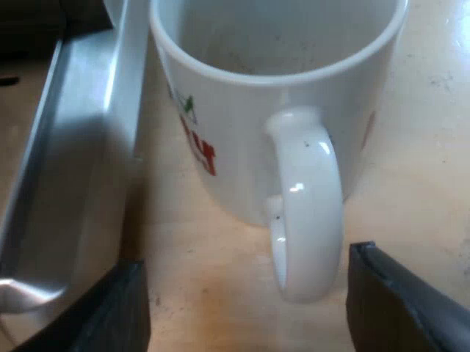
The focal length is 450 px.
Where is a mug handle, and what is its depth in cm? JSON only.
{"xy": [305, 215], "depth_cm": 12.3}
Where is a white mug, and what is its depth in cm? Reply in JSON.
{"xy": [276, 80], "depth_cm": 12.5}
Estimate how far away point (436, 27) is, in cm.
26.4
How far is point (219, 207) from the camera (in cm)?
21.2
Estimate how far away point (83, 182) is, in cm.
16.3
